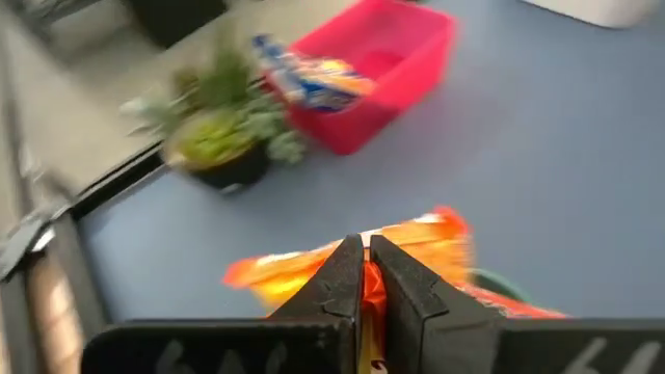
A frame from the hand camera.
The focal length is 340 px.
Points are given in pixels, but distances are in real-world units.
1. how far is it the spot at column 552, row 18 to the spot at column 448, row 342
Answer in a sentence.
They're about 51.9 cm apart.
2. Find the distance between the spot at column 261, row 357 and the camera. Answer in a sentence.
It's about 3.6 cm away.
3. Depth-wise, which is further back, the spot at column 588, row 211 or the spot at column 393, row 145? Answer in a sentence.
The spot at column 393, row 145 is farther.
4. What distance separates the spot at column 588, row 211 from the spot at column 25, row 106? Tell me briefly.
Estimated: 283.8 cm.
